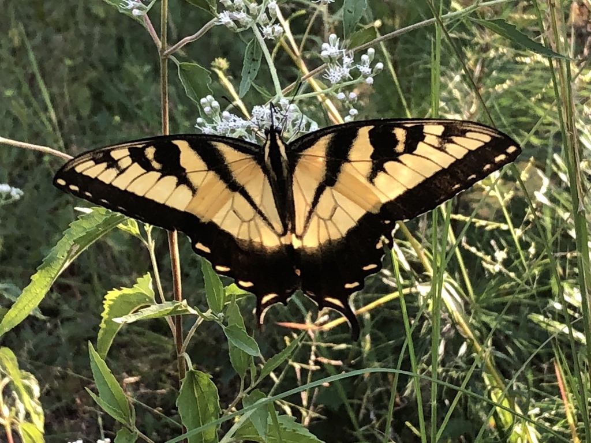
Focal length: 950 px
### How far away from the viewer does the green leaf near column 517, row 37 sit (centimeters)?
Approximately 20.8 cm.

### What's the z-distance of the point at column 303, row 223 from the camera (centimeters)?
Approximately 25.7 cm.

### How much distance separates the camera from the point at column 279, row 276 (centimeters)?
Approximately 25.3 cm.

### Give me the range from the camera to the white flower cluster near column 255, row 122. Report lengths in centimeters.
Approximately 22.5 cm.

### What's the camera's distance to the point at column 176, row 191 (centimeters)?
Approximately 23.4 cm.

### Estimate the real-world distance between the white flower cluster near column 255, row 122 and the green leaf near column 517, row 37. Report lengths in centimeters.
Approximately 6.3 cm.

